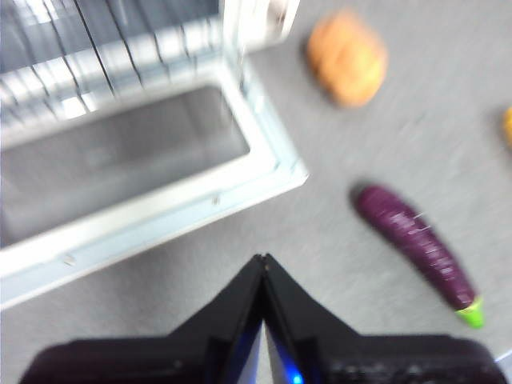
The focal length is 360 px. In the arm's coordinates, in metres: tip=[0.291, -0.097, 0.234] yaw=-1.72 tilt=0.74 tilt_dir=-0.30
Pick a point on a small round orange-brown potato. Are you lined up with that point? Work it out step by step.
Small round orange-brown potato: pixel (347, 55)
Going straight down, the gripper lands at: (231, 314)
Gap right in the picture: about 0.106 m
Gap up in the picture: about 0.242 m
Picture right, in the arm's axes = (cos(yaw), sin(yaw)) = (cos(-1.72), sin(-1.72)) = (-0.149, -0.989)
Picture up, in the arm's axes = (-sin(yaw), cos(yaw)) = (0.989, -0.149)
Move = gap right * picture right + gap up * picture up = 0.106 * (-0.149, -0.989) + 0.242 * (0.989, -0.149) = (0.224, -0.141) m
Target = tip + move = (0.291, -0.097) + (0.224, -0.141) = (0.515, -0.238) m
Length of the move = sqrt(0.224^2 + (-0.141)^2) = 0.265 m
Lined up (within 0.02 m)? 0.265 >= 0.02, so no
